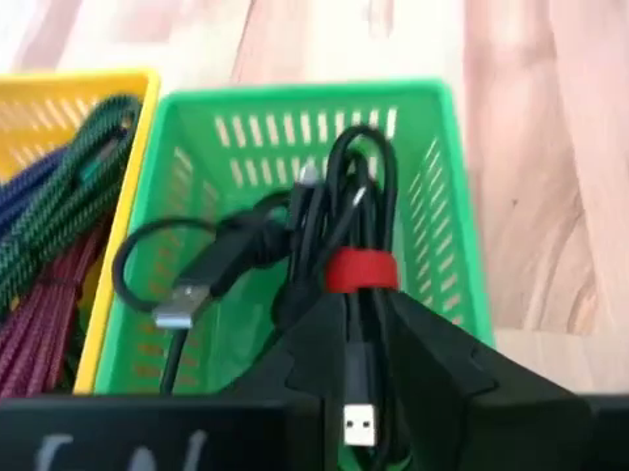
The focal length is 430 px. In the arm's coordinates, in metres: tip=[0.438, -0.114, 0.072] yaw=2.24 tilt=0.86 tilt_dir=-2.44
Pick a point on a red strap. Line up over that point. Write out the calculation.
Red strap: at (362, 268)
Spot straight below the gripper: (365, 352)
Error right in the image ~ 0.000 m
Error up in the image ~ 0.028 m
Image right, in the arm's axes = (cos(yaw), sin(yaw)) = (cos(2.24), sin(2.24)) = (-0.620, 0.784)
Image up, in the arm's axes = (-sin(yaw), cos(yaw)) = (-0.784, -0.620)
Move = error right * image right + error up * image up = 0.000 * (-0.620, 0.784) + 0.028 * (-0.784, -0.620) = (-0.022, -0.017) m
New position = tip + move = (0.438, -0.114) + (-0.022, -0.017) = (0.416, -0.131) m
Length of the move = sqrt((-0.022)**2 + (-0.017)**2) = 0.028 m
Lined up already (within 0.02 m)? 0.028 >= 0.02, so no
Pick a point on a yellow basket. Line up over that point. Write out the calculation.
Yellow basket: at (28, 109)
Spot straight below the gripper: (365, 352)
Error right in the image ~ -0.144 m
Error up in the image ~ 0.102 m
Image right, in the arm's axes = (cos(yaw), sin(yaw)) = (cos(2.24), sin(2.24)) = (-0.620, 0.784)
Image up, in the arm's axes = (-sin(yaw), cos(yaw)) = (-0.784, -0.620)
Move = error right * image right + error up * image up = -0.144 * (-0.620, 0.784) + 0.102 * (-0.784, -0.620) = (0.009, -0.176) m
New position = tip + move = (0.438, -0.114) + (0.009, -0.176) = (0.447, -0.290) m
Length of the move = sqrt(0.009**2 + (-0.176)**2) = 0.176 m
Lined up already (within 0.02 m)? 0.176 >= 0.02, so no
